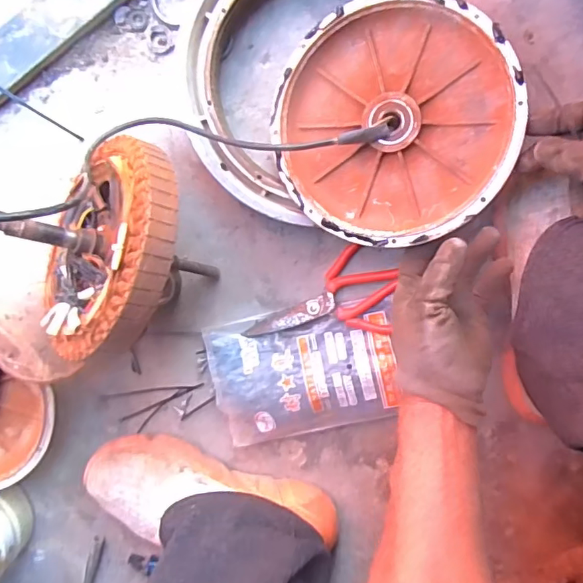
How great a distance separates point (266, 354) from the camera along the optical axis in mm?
546

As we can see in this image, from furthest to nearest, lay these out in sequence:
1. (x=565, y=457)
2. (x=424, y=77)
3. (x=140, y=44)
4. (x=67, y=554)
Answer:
(x=67, y=554)
(x=565, y=457)
(x=140, y=44)
(x=424, y=77)

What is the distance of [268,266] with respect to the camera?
53.5 cm

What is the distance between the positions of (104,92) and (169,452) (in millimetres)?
382

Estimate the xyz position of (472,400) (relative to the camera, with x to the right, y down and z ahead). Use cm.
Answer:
(14.5, 8.6, 39.9)

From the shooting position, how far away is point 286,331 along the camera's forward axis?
539 millimetres

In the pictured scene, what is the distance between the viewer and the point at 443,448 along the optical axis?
1.238ft

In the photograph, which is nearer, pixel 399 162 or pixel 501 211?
pixel 399 162

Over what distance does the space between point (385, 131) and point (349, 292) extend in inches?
6.96

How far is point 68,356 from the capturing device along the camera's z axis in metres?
0.435

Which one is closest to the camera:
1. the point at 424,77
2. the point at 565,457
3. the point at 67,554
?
the point at 424,77

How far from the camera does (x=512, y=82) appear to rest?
38.8cm

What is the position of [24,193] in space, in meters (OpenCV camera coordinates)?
(-0.280, -0.105, 0.538)

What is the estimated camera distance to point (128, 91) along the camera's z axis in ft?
1.612

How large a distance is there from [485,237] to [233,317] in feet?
0.896

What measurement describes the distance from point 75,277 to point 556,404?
1.356ft

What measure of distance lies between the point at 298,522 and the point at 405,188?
1.175 feet

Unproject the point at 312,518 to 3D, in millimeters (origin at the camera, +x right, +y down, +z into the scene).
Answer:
(24, 242, 557)

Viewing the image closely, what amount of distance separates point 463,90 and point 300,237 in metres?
0.210

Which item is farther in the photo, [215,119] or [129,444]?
[129,444]

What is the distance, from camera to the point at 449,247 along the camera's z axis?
1.295 feet

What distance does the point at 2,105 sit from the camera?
50.4 cm

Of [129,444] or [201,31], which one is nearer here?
[201,31]
